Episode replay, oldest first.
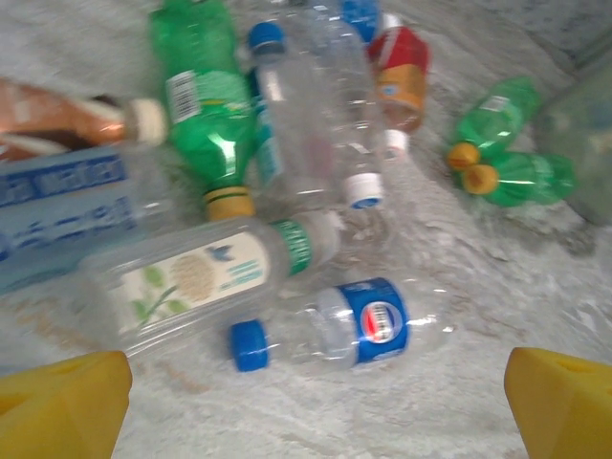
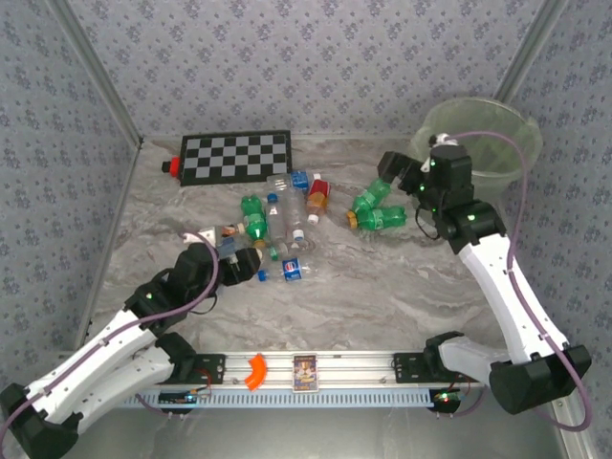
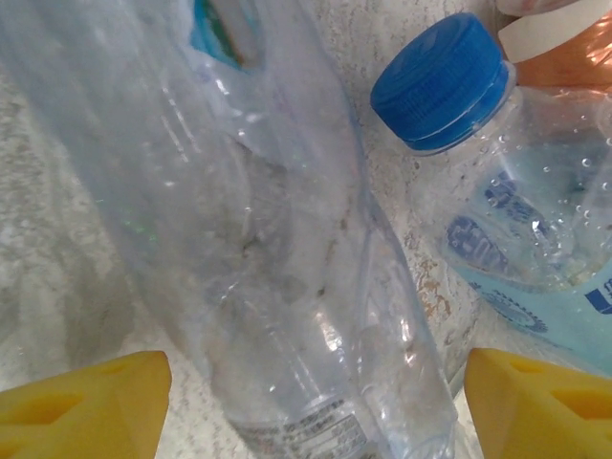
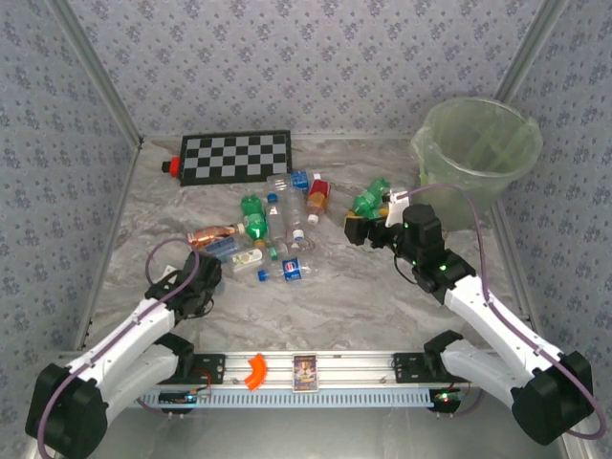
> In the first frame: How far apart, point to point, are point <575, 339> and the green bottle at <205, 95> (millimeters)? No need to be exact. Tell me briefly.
Roughly 467 mm.
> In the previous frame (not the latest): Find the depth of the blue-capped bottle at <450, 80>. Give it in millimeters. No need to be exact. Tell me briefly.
88 mm from the camera.
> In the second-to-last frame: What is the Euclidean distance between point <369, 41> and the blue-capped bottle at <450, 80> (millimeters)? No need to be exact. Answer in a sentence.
It's about 45 mm.
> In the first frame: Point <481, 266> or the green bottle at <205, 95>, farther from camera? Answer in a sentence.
My answer is point <481, 266>.
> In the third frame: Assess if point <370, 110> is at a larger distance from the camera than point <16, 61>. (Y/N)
Y
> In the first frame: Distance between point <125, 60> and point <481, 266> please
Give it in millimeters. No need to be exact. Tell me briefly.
Looks like 378 mm.
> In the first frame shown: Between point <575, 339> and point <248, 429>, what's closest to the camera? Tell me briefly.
Point <248, 429>, I think.
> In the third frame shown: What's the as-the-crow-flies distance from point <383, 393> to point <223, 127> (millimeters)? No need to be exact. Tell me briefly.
About 106 mm, straight-line.
